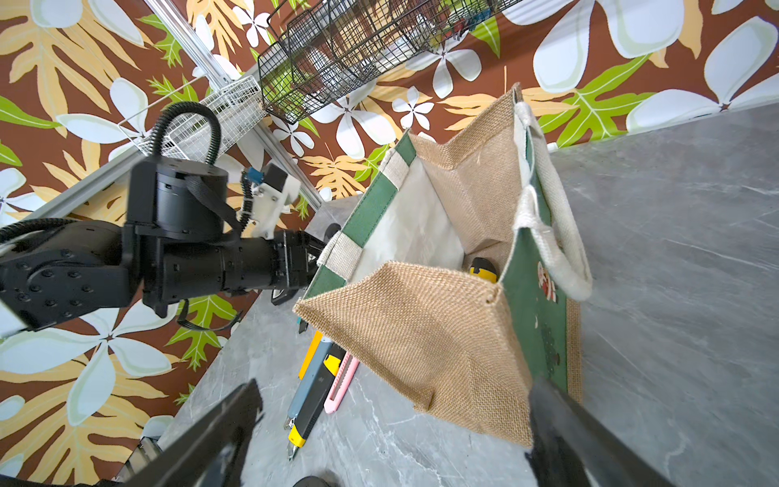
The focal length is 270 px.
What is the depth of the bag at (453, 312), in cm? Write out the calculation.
Actual size ≈ 24.4 cm
Edges: (393, 387), (560, 182)
Size in the image = sqrt((560 - 393)^2 + (387 - 182)^2) = 264 px
Distance = focal length * actual size / size in the image = 270 * 24.4 / 264 = 25.0 cm
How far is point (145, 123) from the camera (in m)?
0.625
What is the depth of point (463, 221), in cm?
39.1
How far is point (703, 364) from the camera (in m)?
0.254
